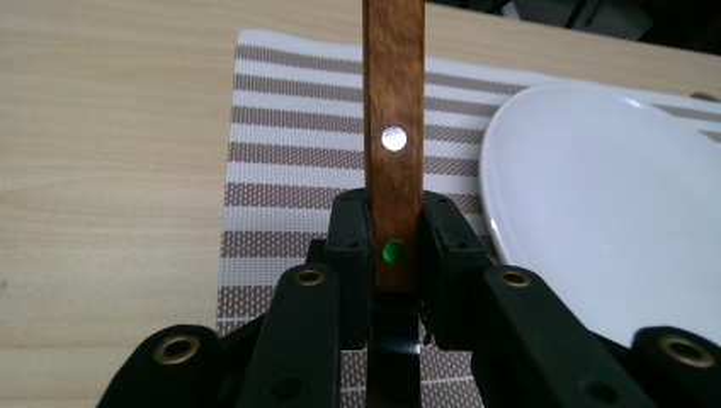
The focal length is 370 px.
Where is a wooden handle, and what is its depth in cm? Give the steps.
Location: (393, 17)
Edges: (364, 146), (420, 146)
Size in pixels = 420 - 364 = 56 px
True size ~ 1.3 cm
Distance from the camera = focal length * true size / size in pixels = 370 * 1.3 / 56 = 8.6 cm
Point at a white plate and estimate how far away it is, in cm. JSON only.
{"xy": [602, 174], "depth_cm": 21.0}
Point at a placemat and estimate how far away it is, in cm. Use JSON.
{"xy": [296, 123], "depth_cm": 18.3}
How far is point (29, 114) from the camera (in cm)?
15.2
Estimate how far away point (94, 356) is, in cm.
11.4
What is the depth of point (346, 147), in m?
0.18
